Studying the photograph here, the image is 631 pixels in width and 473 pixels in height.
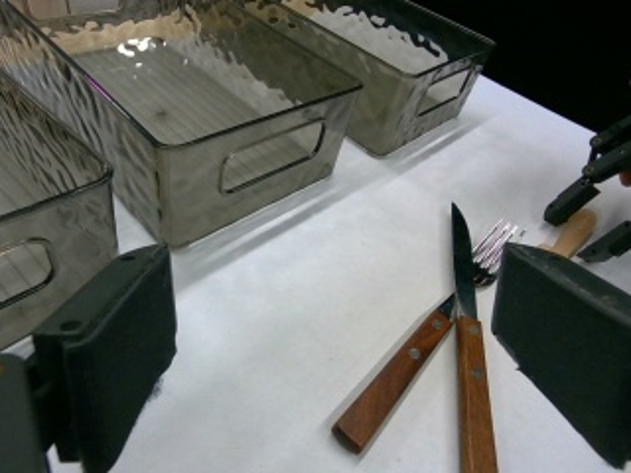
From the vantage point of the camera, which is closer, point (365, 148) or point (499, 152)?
point (365, 148)

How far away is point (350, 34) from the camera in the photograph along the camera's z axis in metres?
0.50

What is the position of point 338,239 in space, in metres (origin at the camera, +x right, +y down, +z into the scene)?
(0.015, 0.002, 0.291)

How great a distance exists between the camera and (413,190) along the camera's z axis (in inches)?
13.71

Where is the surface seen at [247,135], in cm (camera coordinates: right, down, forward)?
(-3.6, -5.4, 22.8)

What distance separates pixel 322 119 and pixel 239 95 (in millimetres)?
142

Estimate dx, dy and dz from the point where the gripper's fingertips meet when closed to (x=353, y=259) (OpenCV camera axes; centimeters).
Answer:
(1.9, 0.7, 16.7)

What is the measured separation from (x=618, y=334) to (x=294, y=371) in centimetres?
16.9

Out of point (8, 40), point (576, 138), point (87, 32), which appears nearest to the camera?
point (8, 40)

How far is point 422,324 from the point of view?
0.801 feet

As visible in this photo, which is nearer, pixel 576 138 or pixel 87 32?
pixel 87 32

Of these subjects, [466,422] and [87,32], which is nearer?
[466,422]

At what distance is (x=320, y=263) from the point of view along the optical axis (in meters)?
0.27

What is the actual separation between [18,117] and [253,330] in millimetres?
173

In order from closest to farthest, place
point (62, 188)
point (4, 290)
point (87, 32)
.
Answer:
point (4, 290) < point (62, 188) < point (87, 32)

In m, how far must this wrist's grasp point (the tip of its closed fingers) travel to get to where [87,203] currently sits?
0.12

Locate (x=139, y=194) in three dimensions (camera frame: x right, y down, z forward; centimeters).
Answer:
(-10.1, -2.4, 24.1)

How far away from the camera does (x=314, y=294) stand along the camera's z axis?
10.00 inches

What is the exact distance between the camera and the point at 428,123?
1.307 ft

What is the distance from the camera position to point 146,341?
0.265ft

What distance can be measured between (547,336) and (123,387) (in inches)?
3.09

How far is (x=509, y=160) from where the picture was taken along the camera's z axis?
0.42m

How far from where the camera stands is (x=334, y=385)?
217 mm

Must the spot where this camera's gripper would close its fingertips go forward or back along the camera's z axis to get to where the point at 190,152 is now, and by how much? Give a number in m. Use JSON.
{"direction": "forward", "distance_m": 0.093}

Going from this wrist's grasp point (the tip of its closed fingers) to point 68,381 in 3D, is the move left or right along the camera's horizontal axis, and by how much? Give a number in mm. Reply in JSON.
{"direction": "left", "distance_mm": 42}

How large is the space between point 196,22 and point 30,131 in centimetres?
21.4

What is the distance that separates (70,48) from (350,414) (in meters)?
0.39
